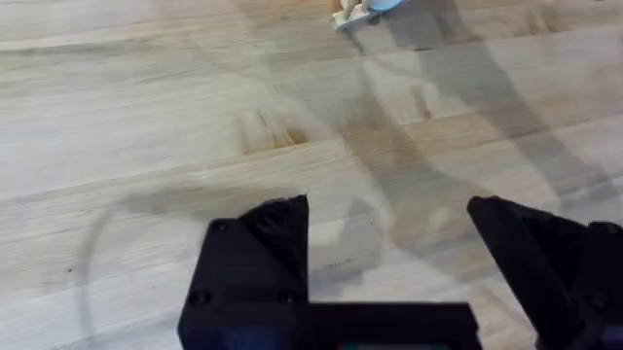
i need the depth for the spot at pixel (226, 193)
Depth: 36.9 centimetres.

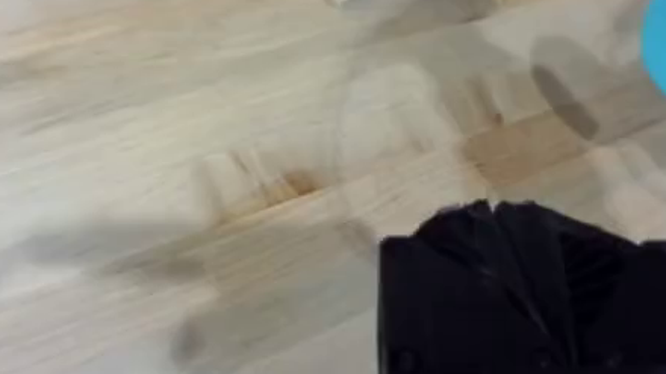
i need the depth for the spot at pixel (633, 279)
Depth: 14.5 centimetres.

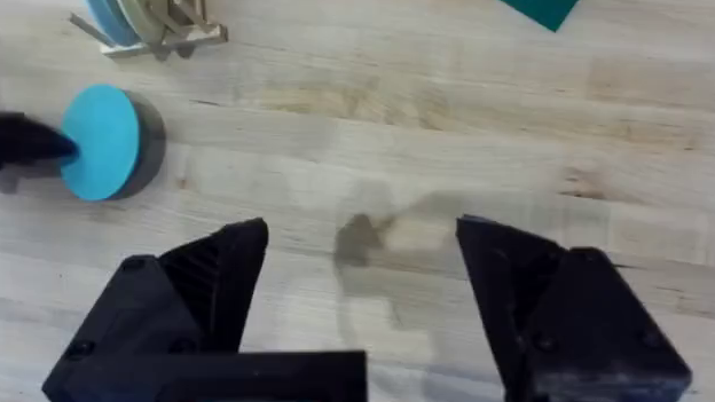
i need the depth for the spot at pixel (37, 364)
Depth: 42.5 centimetres.

